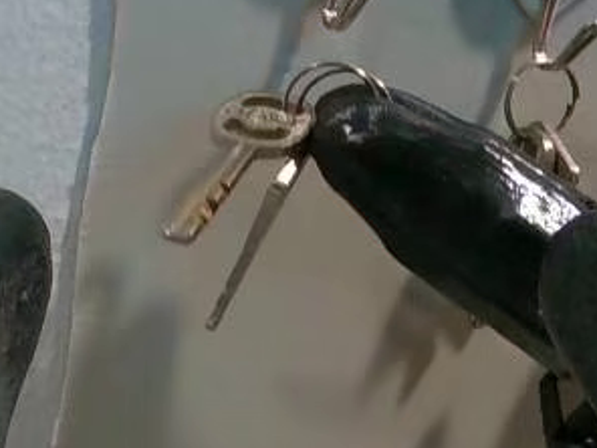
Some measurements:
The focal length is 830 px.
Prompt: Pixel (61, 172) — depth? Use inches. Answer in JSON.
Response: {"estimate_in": 8}

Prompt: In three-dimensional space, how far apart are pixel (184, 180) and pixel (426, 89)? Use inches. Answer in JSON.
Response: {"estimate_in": 3}

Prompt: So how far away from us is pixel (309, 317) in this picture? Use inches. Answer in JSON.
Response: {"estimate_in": 9}

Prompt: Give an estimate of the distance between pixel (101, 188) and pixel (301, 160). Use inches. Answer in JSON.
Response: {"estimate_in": 2}

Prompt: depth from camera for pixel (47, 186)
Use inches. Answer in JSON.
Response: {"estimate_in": 8}

